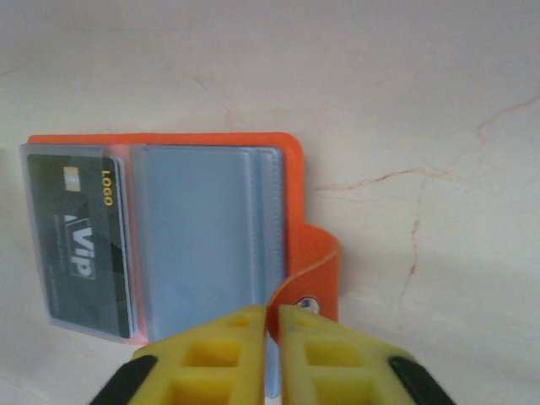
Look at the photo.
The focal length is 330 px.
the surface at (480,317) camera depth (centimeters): 11
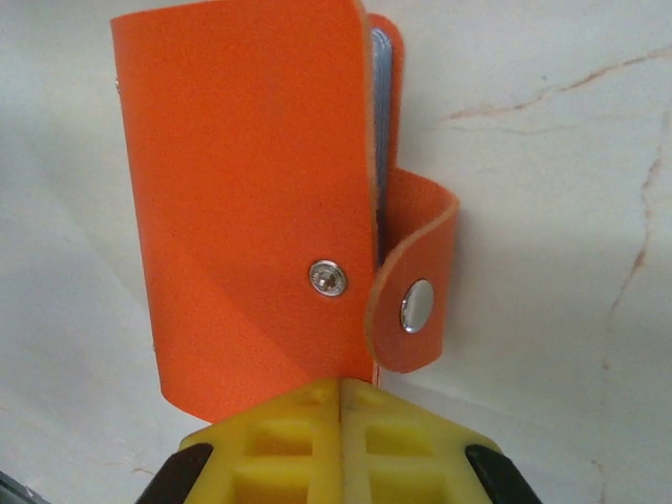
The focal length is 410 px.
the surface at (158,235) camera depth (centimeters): 10
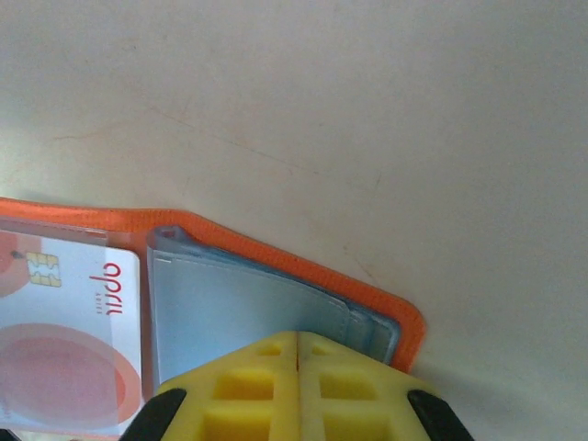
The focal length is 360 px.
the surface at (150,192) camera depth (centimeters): 11
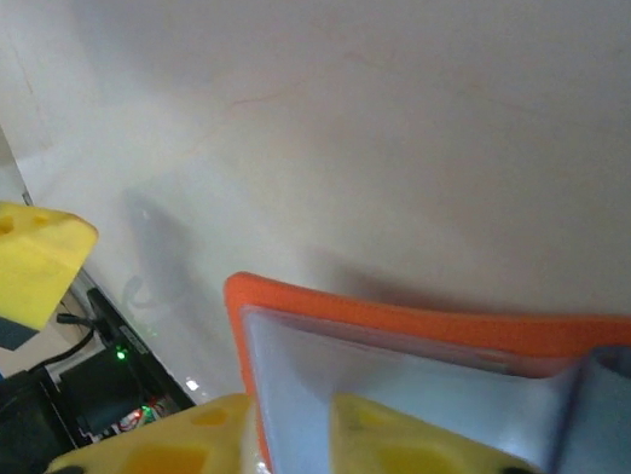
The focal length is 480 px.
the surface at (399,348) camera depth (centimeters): 10
